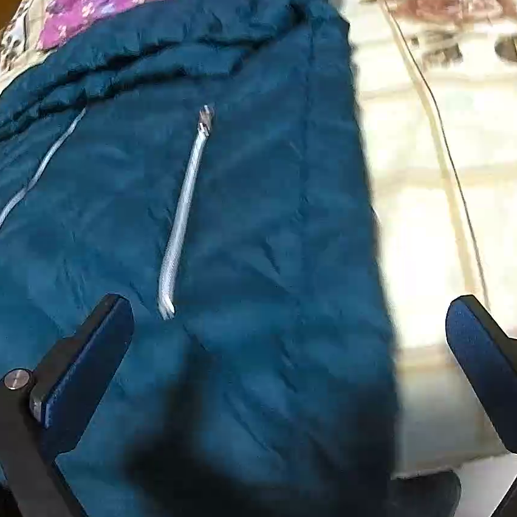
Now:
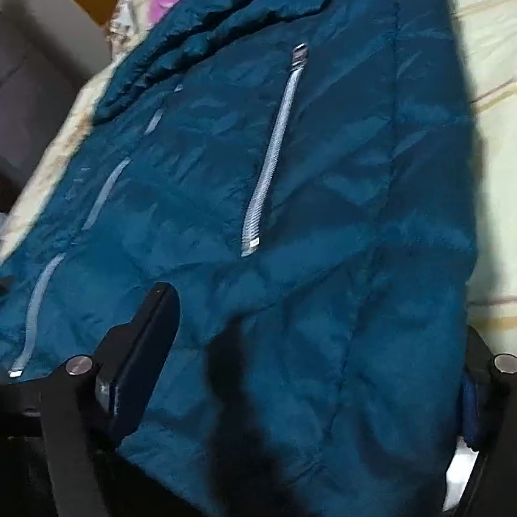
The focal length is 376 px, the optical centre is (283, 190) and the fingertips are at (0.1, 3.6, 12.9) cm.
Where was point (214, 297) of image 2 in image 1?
[138, 354]
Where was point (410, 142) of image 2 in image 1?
[322, 227]
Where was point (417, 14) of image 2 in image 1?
[326, 100]
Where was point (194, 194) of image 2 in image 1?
[102, 247]
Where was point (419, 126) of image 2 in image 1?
[328, 212]
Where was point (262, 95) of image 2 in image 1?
[169, 155]
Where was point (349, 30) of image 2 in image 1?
[259, 103]
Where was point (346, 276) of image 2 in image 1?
[275, 345]
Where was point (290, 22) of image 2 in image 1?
[196, 81]
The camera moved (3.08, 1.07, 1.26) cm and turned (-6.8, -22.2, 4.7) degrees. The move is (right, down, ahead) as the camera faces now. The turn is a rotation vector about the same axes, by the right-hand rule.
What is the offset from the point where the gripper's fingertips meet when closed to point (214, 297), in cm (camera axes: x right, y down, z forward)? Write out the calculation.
Match in image 1: (138, 354)
Lens distortion: too large to triangulate
Depth: about 14.3 cm
Right of the camera: about -2.7 cm
Down from the camera: about 4.2 cm
Offset = (right, down, depth) - fingertips = (-2.7, 4.2, 14.3) - (0.1, 3.6, 12.9) = (-2.8, 0.6, 1.4) cm
Between the fingers? maybe
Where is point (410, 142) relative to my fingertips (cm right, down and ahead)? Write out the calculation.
Match in image 1: (322, 227)
Lens distortion: too large to triangulate
Depth: about 14.2 cm
Right of the camera: about 5.1 cm
Down from the camera: about -1.9 cm
Offset = (right, down, depth) - fingertips = (5.1, -1.9, 14.2) - (0.1, 3.6, 12.9) = (5.0, -5.5, 1.3) cm
Between the fingers? no
